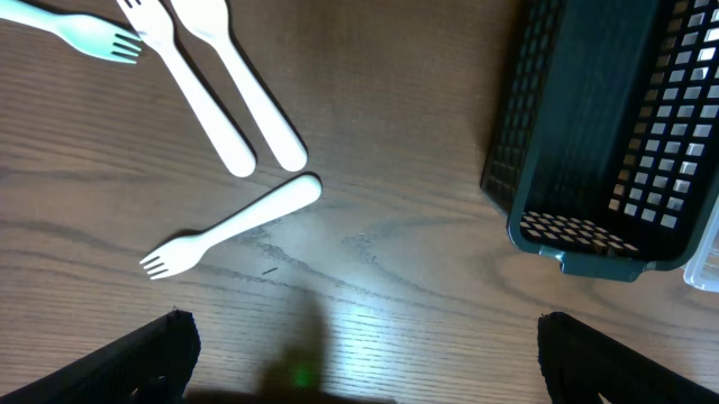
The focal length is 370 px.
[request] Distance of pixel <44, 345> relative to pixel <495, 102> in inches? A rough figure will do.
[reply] 17
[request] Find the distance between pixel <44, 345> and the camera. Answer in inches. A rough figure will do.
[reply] 12
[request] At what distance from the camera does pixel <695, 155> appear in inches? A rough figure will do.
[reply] 9
